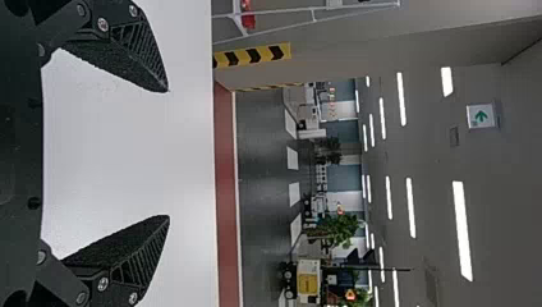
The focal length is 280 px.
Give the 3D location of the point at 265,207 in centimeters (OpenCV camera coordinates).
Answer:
(-15.6, 87.2, 436.5)

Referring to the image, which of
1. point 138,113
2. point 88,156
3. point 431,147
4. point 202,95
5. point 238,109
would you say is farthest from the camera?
point 431,147

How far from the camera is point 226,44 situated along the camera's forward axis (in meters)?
2.267

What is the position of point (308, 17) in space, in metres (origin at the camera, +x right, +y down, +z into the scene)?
(0.264, -1.061, 2.171)

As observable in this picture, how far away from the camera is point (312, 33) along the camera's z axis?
2.144 meters

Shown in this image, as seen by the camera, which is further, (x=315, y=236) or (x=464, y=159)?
(x=315, y=236)

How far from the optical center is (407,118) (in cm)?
590.0

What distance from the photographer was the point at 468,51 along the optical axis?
90.68 inches

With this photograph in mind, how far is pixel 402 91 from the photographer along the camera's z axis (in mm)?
6039

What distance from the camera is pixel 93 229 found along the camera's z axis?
0.310 meters

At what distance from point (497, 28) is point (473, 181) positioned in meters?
1.916

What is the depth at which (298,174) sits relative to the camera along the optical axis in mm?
8489

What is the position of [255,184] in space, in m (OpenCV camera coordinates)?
(-0.283, 0.457, 3.917)

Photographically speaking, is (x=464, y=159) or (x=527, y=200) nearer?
(x=527, y=200)

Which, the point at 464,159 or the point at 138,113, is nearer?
the point at 138,113

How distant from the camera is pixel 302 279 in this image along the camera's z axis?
517.4 cm

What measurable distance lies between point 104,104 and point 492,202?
3.603 metres

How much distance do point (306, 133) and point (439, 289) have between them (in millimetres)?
5742

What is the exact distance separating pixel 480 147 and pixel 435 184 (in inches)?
61.91

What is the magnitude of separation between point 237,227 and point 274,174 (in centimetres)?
218.8

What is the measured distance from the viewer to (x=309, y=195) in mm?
9852

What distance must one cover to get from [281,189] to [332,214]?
14.740 feet

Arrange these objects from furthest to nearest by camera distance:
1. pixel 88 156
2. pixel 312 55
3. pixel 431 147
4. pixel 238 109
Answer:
pixel 431 147
pixel 238 109
pixel 312 55
pixel 88 156
